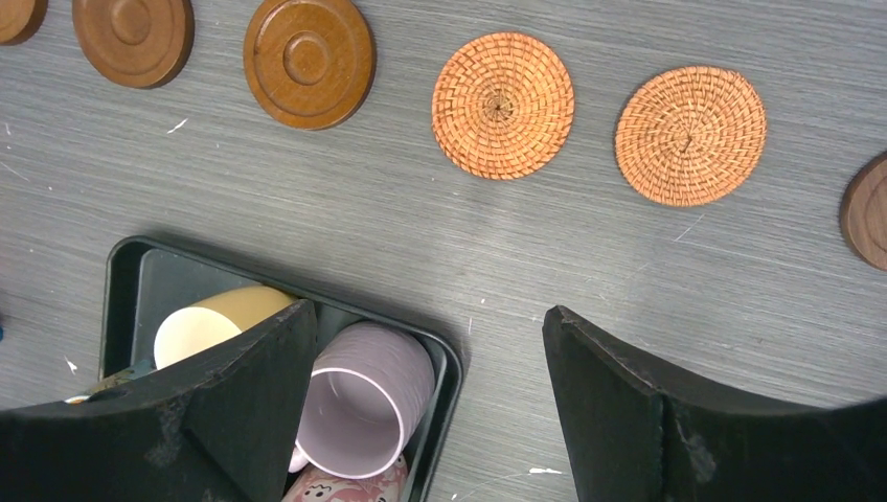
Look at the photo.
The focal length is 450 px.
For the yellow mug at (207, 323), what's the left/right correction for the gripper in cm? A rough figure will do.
16 centimeters left
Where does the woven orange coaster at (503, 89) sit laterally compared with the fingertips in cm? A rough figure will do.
5 centimeters right
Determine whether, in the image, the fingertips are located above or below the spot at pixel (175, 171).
below
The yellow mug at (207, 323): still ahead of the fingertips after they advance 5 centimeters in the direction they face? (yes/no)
yes
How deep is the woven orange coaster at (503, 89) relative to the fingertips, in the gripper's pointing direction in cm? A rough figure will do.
23 centimeters
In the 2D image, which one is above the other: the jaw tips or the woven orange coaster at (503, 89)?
the woven orange coaster at (503, 89)
